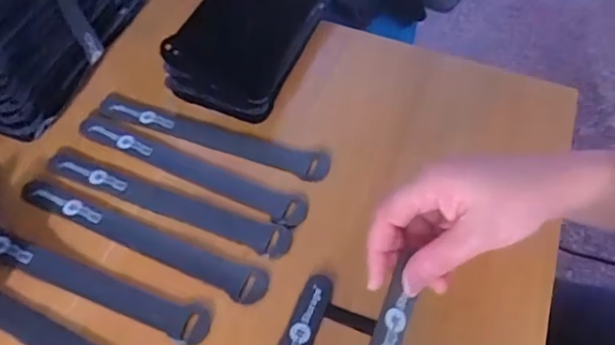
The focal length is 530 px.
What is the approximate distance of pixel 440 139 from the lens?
1.909 ft

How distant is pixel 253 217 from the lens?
393 mm

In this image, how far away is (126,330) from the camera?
344 millimetres

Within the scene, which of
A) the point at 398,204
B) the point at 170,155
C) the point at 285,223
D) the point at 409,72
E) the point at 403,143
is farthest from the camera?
the point at 403,143

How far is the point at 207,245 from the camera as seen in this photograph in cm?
38.0

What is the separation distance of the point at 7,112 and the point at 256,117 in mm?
196

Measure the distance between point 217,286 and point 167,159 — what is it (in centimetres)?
12.2

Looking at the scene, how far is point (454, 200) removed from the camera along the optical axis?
11.82 inches

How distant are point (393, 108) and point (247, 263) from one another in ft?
0.885

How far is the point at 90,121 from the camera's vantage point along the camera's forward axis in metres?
0.454

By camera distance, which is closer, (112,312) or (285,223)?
(112,312)

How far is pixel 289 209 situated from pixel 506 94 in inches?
10.71

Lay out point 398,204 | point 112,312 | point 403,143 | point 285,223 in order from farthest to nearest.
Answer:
point 403,143
point 285,223
point 112,312
point 398,204

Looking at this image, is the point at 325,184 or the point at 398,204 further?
the point at 325,184

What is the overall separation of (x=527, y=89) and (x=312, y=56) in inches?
8.54

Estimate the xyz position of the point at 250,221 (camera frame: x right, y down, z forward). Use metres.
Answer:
(-0.042, 0.037, 0.390)

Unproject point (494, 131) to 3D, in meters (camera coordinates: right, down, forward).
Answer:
(0.201, -0.044, 0.564)

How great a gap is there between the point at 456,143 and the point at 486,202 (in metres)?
0.296

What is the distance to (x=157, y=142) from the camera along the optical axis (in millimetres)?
438

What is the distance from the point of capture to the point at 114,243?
0.382 m

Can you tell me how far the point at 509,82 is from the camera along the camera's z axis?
51.5 centimetres

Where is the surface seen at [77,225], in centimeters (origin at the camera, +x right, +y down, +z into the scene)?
(-17.1, 3.9, 39.0)

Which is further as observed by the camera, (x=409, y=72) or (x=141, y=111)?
(x=409, y=72)
